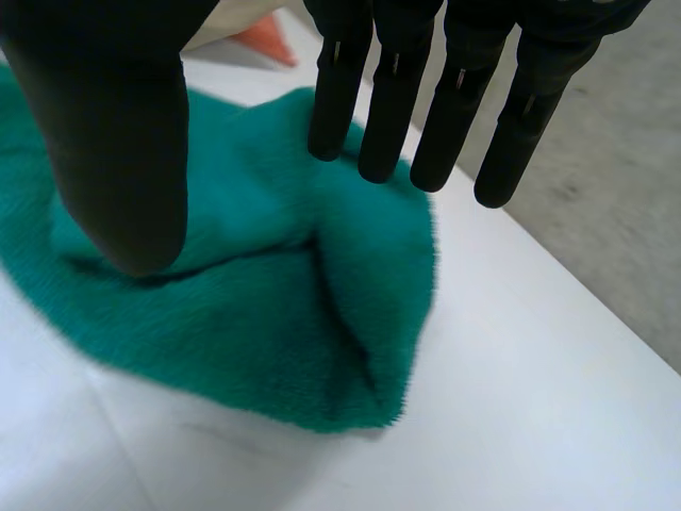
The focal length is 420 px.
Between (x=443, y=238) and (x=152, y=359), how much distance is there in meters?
0.288

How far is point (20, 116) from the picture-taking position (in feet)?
0.760

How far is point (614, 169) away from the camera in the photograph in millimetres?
481

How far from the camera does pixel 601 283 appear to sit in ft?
1.675

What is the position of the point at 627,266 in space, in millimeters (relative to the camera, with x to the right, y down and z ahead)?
(343, 17, 491)

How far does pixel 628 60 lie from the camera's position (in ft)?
1.490

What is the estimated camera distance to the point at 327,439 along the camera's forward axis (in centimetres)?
20.1

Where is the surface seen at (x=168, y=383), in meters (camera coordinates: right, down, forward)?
(-0.072, 0.057, 0.179)

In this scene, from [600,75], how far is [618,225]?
0.572 feet

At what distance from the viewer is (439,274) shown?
1.149ft

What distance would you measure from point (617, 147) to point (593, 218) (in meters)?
0.085

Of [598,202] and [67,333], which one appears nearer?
[67,333]

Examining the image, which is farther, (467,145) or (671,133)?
(467,145)

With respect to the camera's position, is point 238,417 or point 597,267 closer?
point 238,417

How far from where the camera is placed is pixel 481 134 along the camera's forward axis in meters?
0.584

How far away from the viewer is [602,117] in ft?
1.576

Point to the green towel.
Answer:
[266, 309]
